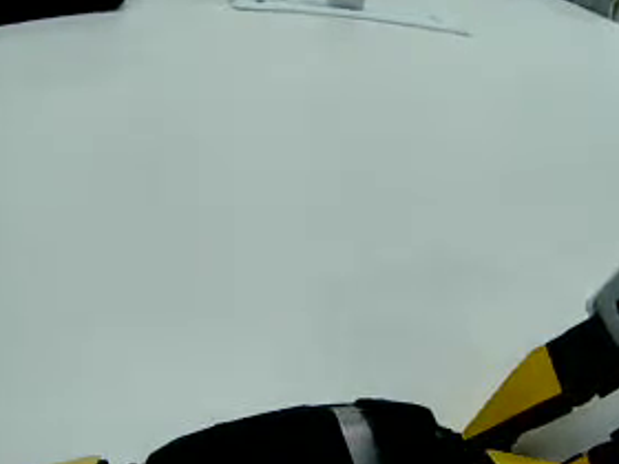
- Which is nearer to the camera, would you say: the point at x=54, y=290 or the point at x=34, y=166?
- The point at x=54, y=290.
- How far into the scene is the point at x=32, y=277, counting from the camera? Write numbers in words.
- Eighteen centimetres.
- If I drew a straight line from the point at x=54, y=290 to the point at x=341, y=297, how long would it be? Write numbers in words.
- Twelve centimetres.
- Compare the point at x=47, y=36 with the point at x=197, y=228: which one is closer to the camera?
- The point at x=197, y=228.
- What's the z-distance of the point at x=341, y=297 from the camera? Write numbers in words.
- Twenty centimetres.
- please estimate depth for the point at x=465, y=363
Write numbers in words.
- Eighteen centimetres.
